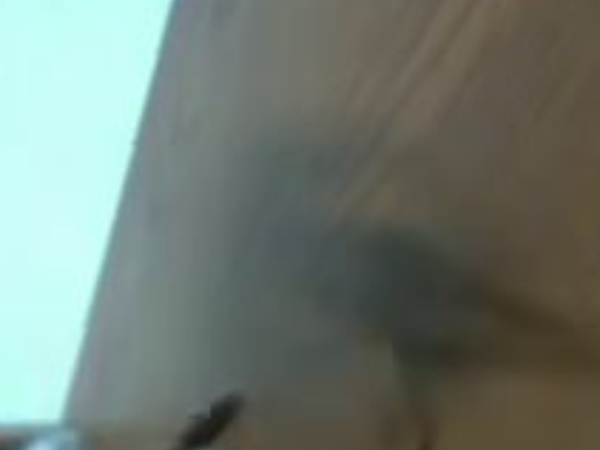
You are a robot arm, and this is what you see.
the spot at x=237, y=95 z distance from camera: 497 mm
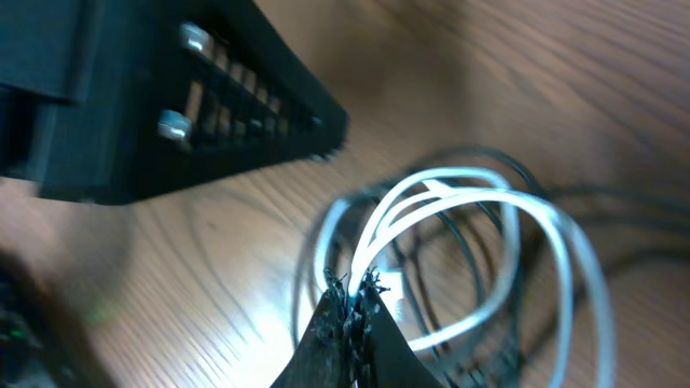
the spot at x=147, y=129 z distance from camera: 82 mm
